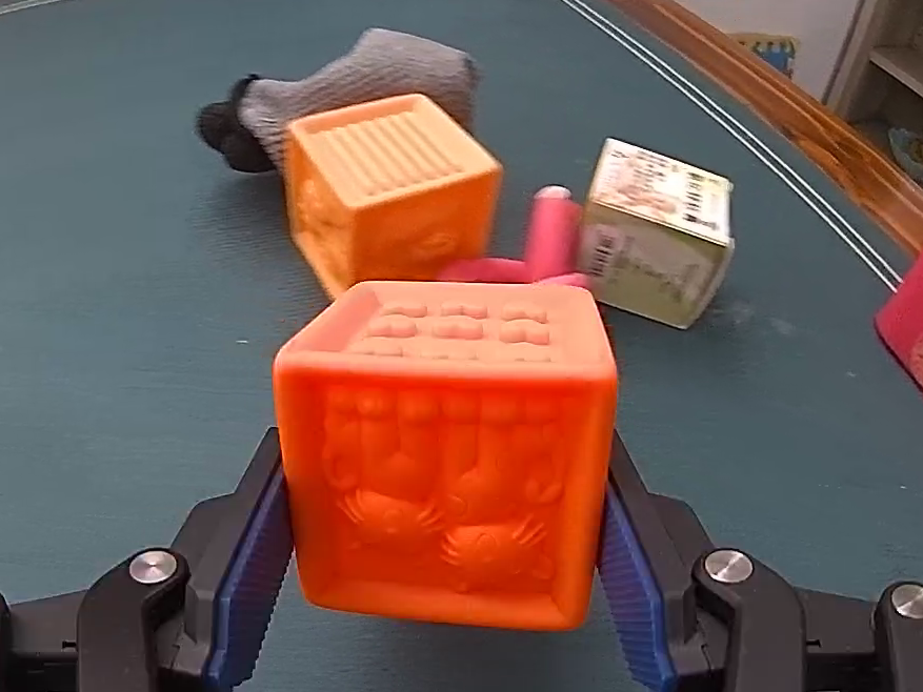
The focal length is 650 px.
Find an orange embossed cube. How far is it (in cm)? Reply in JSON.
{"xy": [448, 463], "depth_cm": 9.7}
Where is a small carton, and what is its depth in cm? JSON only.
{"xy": [659, 243], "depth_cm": 21.3}
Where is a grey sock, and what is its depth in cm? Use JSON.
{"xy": [368, 86], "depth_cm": 23.7}
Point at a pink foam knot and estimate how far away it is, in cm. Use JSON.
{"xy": [554, 238], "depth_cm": 21.6}
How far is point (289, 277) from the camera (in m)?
0.235
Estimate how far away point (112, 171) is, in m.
0.271
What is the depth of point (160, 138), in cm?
29.4
